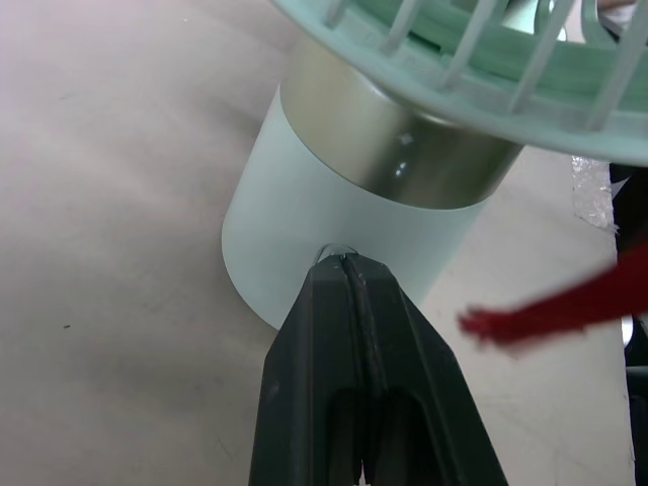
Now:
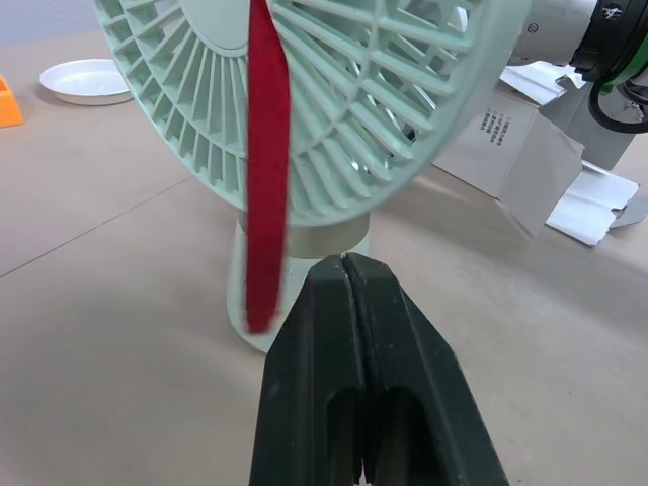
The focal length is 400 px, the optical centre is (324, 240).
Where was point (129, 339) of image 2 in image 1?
out of view
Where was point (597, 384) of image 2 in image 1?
[483, 214]
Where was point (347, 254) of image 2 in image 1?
on the gripper
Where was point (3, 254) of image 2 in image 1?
out of view
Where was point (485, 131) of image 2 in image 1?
out of view
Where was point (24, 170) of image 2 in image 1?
out of view
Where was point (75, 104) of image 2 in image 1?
out of view
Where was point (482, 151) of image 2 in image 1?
out of view
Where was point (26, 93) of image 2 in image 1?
out of view
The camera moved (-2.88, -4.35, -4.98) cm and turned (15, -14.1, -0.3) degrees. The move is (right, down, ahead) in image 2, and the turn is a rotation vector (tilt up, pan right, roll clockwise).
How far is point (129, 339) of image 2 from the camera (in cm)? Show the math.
In image 1: out of view, so can't triangulate
Estimated depth ≈ 19.9 cm
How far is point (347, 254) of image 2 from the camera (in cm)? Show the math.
In image 1: it moves with the camera, so can't triangulate
Estimated depth ≈ 8.7 cm
